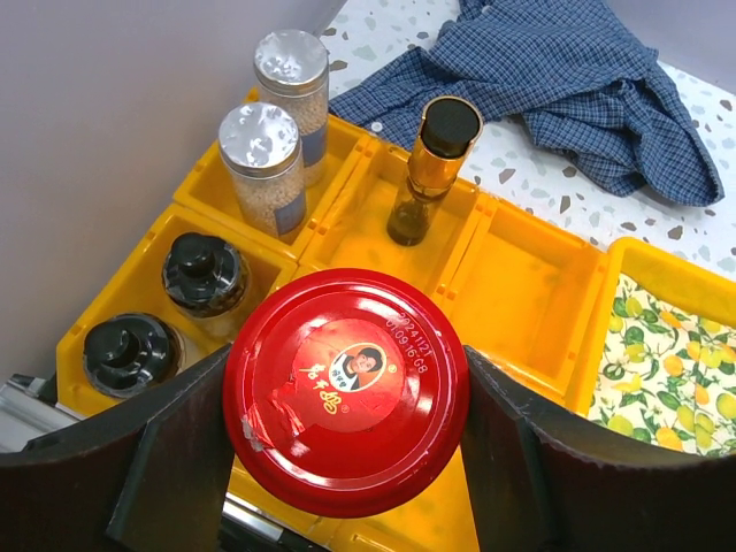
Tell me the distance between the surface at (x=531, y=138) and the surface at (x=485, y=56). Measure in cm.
10.9
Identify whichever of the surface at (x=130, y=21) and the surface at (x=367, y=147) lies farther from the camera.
surface at (x=367, y=147)
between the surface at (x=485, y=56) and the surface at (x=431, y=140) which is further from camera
surface at (x=485, y=56)
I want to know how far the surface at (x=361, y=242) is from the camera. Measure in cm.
46.0
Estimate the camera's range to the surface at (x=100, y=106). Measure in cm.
32.9
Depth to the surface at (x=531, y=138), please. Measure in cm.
53.5
